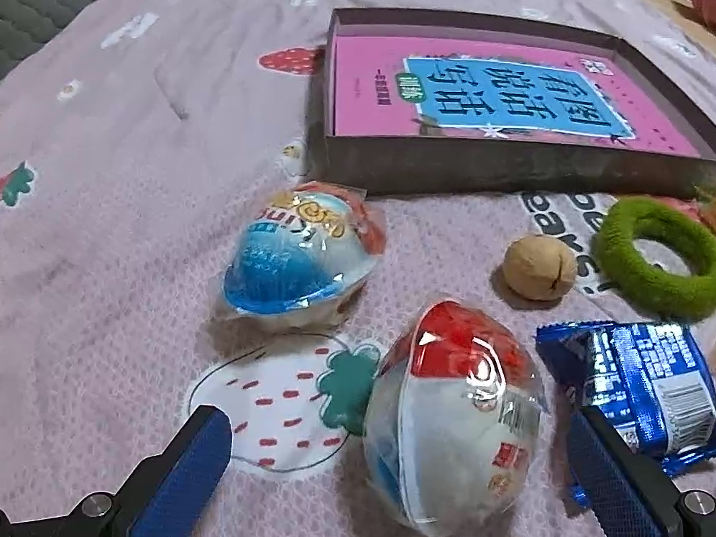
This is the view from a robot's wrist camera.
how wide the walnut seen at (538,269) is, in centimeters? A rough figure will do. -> Around 3 cm across.
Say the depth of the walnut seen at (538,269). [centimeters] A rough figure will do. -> Looks like 18 cm.
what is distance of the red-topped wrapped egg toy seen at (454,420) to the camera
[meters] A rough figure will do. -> Close to 0.11 m.
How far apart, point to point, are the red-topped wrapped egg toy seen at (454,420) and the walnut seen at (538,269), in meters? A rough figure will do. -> Around 0.09 m.
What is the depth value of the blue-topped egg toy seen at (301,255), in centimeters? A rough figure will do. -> Maybe 15 cm.
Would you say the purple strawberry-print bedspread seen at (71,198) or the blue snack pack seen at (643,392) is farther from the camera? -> The farther one is the purple strawberry-print bedspread.
